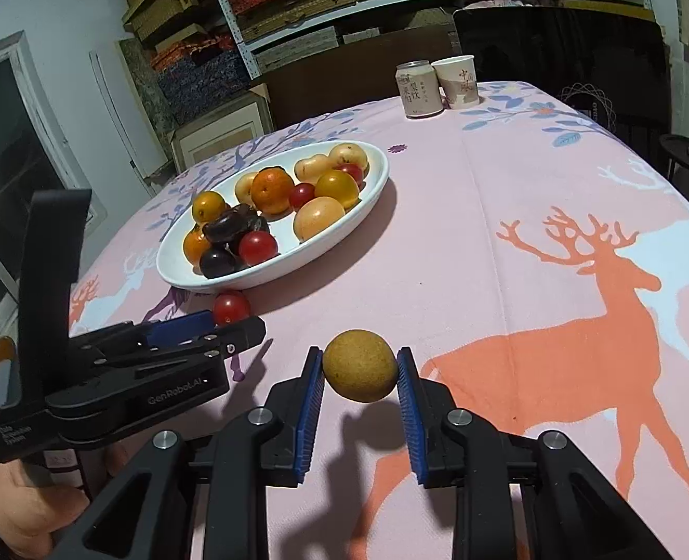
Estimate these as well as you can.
The plate at pixel (276, 270) is farther from the camera than the small brown-yellow fruit at pixel (358, 373) by 10.9 cm.
From the viewpoint of this photo, the dark chair at pixel (557, 57) is 78.8 cm away.
Of the tomato at pixel (230, 308) and the spot at pixel (292, 172), the one in front from the camera's view is the tomato at pixel (230, 308).
distance from the spot at pixel (292, 172) to the dark chair at pixel (557, 57) is roughly 118.7 cm
The difference in camera distance, the spot at pixel (340, 185) minus the spot at pixel (348, 339), is 14.9 cm.
From the camera's viewpoint, the farther of the spot at pixel (128, 174) and the spot at pixel (288, 178) is the spot at pixel (128, 174).
The spot at pixel (511, 64) is at a depth of 87.9 cm.
From the lens, the spot at pixel (558, 378) is about 12.4 cm away.
